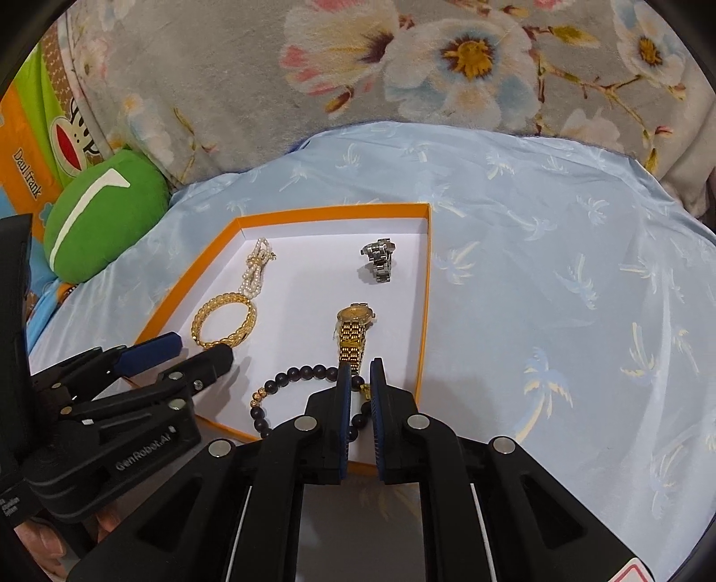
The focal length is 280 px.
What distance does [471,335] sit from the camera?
161mm

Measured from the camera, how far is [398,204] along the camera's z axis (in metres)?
0.229

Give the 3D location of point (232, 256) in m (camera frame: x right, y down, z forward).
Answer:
(-0.136, -0.048, 0.273)

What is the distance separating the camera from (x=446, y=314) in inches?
6.94

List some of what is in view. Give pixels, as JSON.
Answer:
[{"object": "dark beaded bracelet", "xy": [290, 376]}]

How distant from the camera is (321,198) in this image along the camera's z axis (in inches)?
12.15

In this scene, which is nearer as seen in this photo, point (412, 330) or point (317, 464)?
point (317, 464)

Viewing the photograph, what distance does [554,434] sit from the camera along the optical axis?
0.107 m

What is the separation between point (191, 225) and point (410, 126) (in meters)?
0.342

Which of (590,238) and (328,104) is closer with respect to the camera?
(590,238)

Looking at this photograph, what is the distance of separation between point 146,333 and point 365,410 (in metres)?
0.179

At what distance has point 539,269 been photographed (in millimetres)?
185

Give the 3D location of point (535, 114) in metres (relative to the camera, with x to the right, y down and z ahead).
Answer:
(0.254, -0.269, 0.271)

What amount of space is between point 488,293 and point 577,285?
8.0 cm

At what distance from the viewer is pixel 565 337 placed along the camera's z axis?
0.144m

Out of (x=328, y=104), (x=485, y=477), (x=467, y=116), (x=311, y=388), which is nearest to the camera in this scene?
(x=485, y=477)

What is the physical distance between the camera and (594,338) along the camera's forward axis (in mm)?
135

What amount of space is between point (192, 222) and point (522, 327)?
16.49 inches
